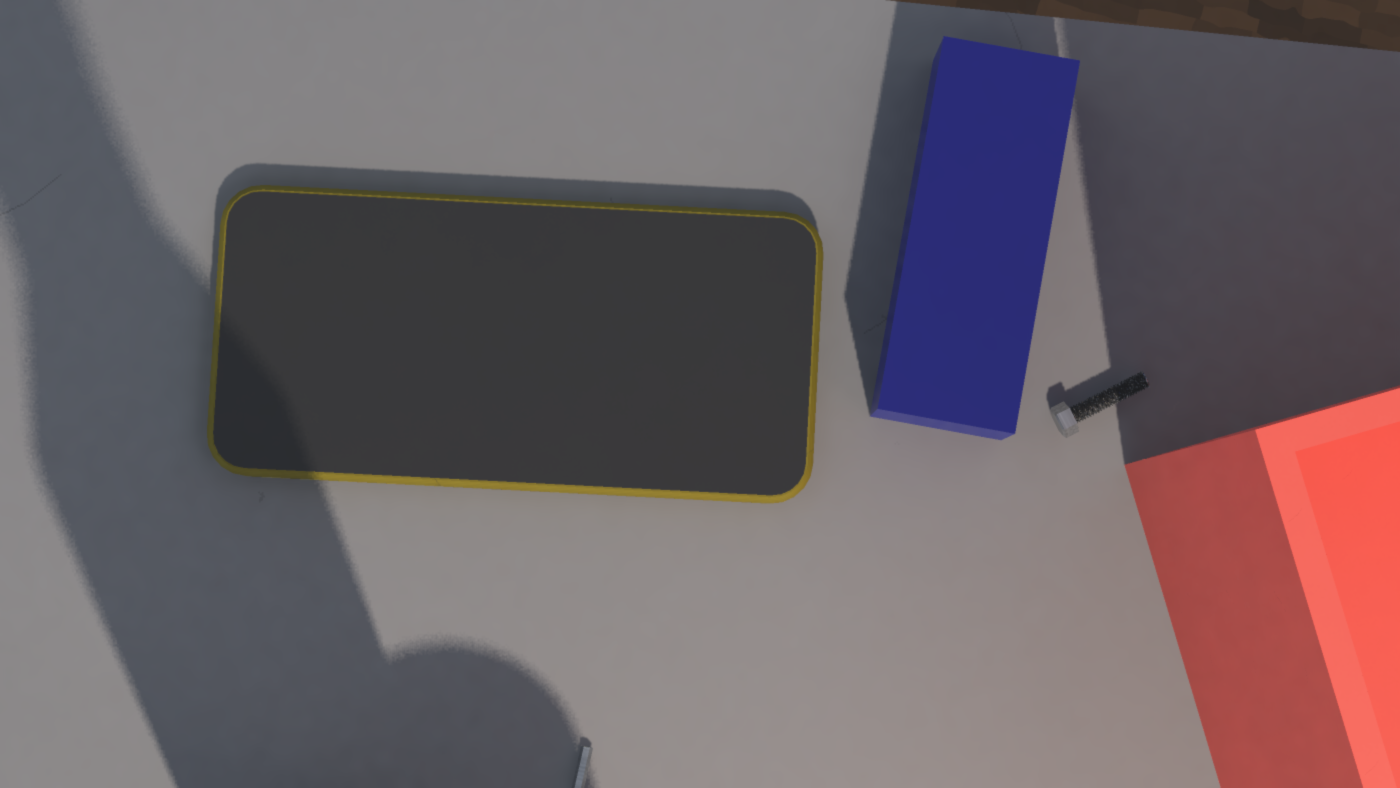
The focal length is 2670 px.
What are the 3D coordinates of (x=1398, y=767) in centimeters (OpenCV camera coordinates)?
(18.5, 9.9, 70.6)

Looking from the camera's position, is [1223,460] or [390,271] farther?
[390,271]

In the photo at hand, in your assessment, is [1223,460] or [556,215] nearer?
[1223,460]

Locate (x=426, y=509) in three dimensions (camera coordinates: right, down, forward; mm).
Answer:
(-73, 31, 714)

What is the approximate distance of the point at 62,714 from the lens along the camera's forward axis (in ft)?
2.332

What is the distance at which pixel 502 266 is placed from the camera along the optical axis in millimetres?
711

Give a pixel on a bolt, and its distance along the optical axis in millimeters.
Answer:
(1096, 404), 711 millimeters

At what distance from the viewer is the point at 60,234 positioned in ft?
2.361

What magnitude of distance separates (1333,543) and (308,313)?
0.916 ft

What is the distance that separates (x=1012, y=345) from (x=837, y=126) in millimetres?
82

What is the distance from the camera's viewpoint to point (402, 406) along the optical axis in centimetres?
70.8

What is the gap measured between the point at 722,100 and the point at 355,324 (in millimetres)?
116

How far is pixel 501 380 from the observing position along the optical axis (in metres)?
0.708

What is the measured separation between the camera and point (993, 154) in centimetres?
68.8

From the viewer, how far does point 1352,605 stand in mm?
709

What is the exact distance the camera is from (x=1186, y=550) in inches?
25.99
